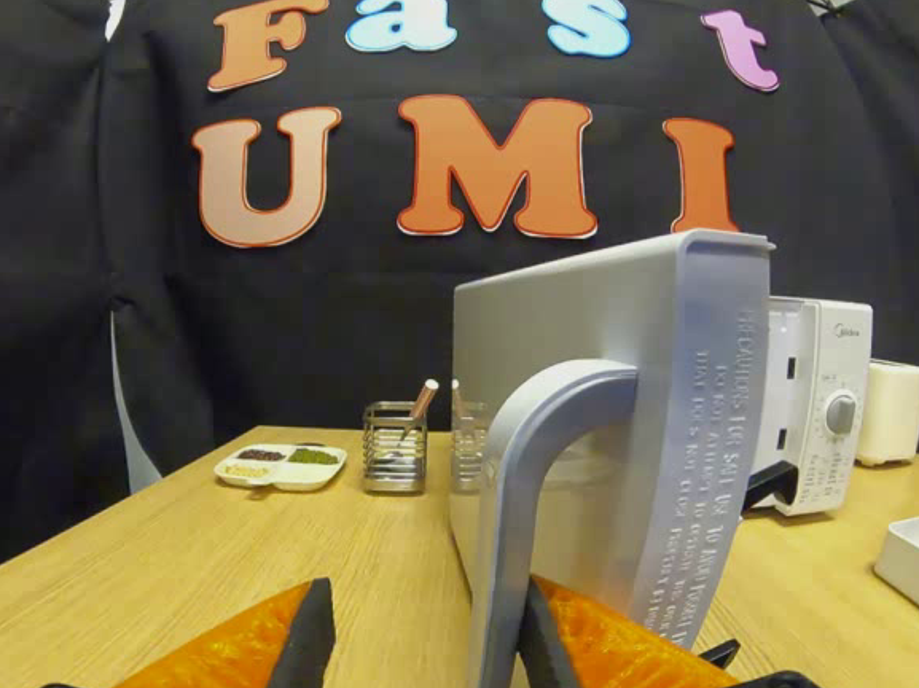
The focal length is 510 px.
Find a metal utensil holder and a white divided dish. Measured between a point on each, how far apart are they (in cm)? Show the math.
Metal utensil holder: at (394, 438), depth ≈ 62.8 cm
White divided dish: at (287, 475), depth ≈ 63.5 cm
Gap in the image plane ≈ 15.1 cm
Depth gap = 63.5 - 62.8 = 0.7 cm
Total distance = sqrt(gap in the image plane^2 + depth gap^2) = sqrt(15.1^2 + 0.7^2) = 15.1 cm
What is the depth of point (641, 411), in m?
0.117
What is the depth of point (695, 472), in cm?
10.9
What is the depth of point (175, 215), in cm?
94.2
